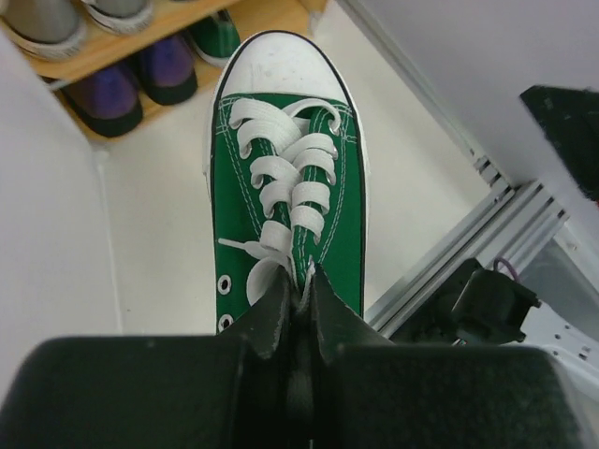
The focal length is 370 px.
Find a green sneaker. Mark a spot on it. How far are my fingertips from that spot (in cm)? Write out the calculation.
Where the fingertips would meet: pixel (300, 272), depth ≈ 14.9 cm
Green sneaker: pixel (285, 163), depth ≈ 15.4 cm
Ahead = object depth − fingertip depth = 15.4 − 14.9 = 0.5 cm
Right of the fingertips ≈ -0.6 cm
Down from the fingertips ≈ -4.5 cm
Straight-line distance = √(ahead² + right² + down²) = √(0.5² + (-0.6)² + (-4.5)²) = 4.6 cm
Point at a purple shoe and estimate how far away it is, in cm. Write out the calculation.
Pixel: (105, 100)
Opposite edges: (80, 117), (135, 90)
Size in the image = √((135 − 80)² + (117 − 90)²) = 61 px
Physical size ≈ 7.6 cm
Depth = focal length × physical size ÷ size in the image = 370 × 7.6 ÷ 61 = 46.1 cm
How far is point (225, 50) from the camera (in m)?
0.50
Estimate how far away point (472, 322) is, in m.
0.43
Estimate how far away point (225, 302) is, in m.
0.16
